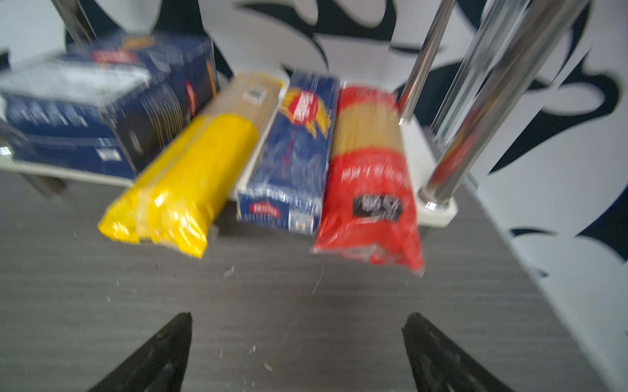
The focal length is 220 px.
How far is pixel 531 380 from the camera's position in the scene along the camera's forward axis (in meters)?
0.181

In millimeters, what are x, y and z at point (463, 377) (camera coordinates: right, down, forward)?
(47, 48, 63)

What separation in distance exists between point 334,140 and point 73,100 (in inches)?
9.13

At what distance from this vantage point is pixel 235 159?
214 mm

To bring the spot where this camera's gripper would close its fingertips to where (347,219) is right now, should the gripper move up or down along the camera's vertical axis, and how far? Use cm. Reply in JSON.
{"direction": "up", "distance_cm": 3.6}

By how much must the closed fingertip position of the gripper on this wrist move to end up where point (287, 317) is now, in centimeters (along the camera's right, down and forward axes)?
(-1.0, 5.2, 10.9)

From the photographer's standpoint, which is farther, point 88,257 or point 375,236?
point 88,257

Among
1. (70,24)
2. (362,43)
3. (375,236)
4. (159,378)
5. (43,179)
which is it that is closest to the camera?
(159,378)

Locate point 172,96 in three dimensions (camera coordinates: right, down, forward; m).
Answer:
(-0.131, -0.099, 0.226)

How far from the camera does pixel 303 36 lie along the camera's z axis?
0.389 meters

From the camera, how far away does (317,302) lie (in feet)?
0.699

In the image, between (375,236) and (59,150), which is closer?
(375,236)

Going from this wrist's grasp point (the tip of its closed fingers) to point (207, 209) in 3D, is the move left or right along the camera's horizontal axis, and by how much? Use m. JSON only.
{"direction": "left", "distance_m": 0.072}

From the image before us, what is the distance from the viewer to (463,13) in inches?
14.45

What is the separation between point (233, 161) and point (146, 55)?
0.536 ft

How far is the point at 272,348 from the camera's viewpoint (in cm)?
18.7

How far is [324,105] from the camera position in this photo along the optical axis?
0.262m

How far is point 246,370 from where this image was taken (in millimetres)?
176

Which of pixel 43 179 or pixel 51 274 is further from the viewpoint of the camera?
pixel 43 179

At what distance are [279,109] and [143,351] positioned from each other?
0.229 m

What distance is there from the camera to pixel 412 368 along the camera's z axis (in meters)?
0.089

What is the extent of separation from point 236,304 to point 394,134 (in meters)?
0.226

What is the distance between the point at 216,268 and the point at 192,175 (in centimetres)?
10.1

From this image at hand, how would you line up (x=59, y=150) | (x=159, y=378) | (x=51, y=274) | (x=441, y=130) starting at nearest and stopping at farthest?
1. (x=159, y=378)
2. (x=59, y=150)
3. (x=51, y=274)
4. (x=441, y=130)

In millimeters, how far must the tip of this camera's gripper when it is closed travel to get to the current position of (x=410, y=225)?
105

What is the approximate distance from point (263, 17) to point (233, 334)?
439 mm

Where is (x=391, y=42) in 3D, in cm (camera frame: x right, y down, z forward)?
(16.4, -26.3, 39.4)
